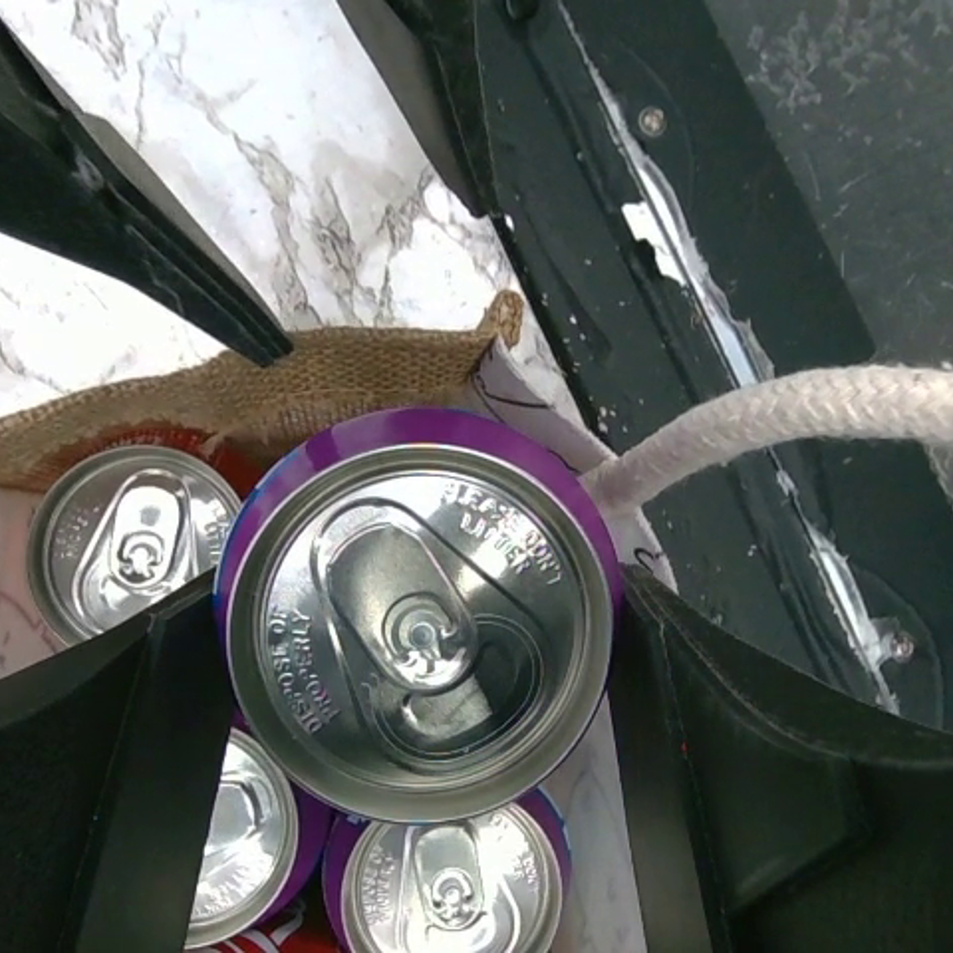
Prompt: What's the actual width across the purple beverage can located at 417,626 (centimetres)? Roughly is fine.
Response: Close to 6 centimetres.

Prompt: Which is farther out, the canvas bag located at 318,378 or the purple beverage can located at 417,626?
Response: My answer is the canvas bag.

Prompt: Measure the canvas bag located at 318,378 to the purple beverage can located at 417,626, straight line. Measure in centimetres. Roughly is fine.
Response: Roughly 8 centimetres.

